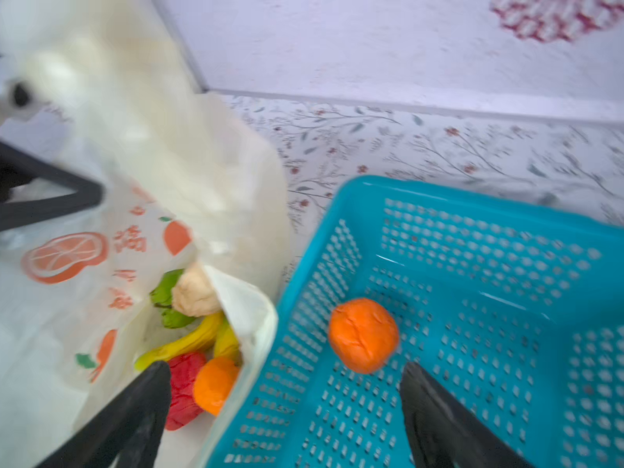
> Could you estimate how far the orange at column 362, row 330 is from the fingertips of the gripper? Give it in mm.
185mm
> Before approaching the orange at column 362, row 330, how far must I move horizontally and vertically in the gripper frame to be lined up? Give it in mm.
right by 78mm, down by 113mm
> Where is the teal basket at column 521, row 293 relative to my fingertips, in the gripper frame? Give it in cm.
right by 23.9cm, down by 8.6cm, forward by 14.3cm
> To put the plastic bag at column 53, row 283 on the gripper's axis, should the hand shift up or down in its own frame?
down
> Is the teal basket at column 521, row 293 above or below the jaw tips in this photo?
above
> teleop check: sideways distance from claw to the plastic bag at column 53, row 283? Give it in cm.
left by 17.6cm
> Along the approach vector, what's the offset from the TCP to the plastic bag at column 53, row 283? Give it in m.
0.101m
